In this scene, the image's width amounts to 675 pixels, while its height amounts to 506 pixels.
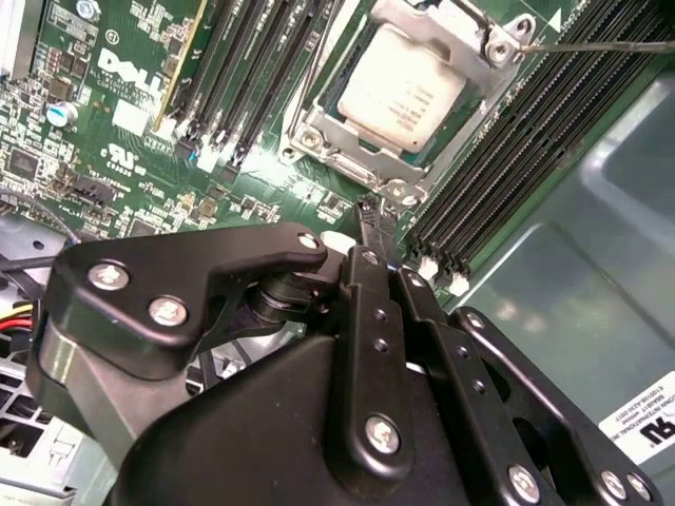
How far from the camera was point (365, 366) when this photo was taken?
77 millimetres

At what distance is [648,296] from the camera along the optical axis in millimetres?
141

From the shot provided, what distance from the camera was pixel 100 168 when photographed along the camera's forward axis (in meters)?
0.192

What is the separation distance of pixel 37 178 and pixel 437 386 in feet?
0.661

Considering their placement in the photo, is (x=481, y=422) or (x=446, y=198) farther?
(x=446, y=198)

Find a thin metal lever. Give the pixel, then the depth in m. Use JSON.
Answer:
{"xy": [601, 45], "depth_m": 0.128}

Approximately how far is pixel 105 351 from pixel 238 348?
204mm

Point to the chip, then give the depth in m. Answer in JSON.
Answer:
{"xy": [399, 84], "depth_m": 0.168}

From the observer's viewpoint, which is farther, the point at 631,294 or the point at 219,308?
the point at 631,294

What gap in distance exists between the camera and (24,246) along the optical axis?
0.226 metres

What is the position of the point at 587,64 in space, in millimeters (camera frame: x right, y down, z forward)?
(105, -77, 171)

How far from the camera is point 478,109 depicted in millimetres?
181

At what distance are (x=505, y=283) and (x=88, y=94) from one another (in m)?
0.208

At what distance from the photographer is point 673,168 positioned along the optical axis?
0.159 m

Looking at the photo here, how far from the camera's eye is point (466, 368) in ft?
0.299

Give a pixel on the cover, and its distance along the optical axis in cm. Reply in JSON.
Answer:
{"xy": [343, 163], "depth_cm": 18.7}

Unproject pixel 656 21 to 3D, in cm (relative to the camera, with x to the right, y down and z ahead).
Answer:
(12.6, -9.0, 16.2)

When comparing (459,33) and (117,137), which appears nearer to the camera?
(459,33)

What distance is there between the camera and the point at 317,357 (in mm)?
83

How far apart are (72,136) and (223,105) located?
0.071m
